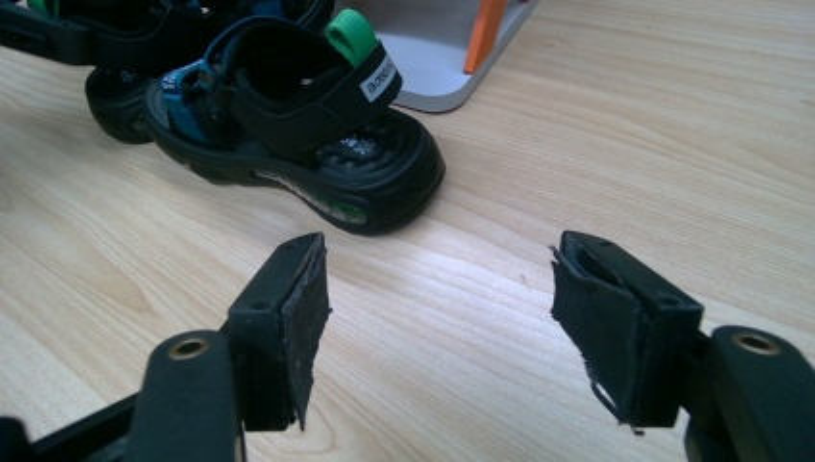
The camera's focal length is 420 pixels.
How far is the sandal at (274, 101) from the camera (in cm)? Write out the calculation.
Physical span ≈ 11.3 cm
Edge pixels: (228, 29), (358, 234)
Span in pixels = √((358 − 228)² + (234 − 29)²) = 243 px
Distance = focal length × physical span ÷ span in pixels = 420 × 11.3 ÷ 243 = 19.5 cm
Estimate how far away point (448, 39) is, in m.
0.30
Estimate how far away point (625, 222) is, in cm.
21.0
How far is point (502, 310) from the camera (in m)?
0.19
